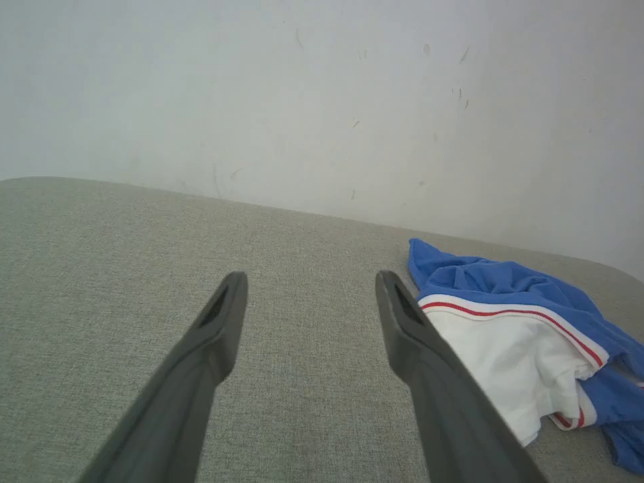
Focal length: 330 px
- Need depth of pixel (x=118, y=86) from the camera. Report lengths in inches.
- 20.6 inches
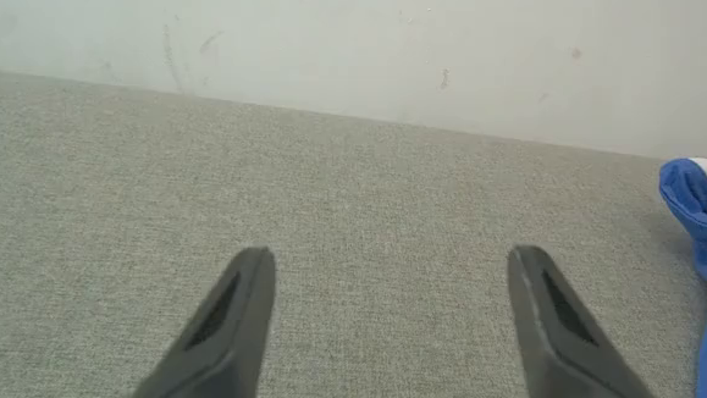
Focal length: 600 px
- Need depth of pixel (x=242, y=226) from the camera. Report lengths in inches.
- 12.0 inches
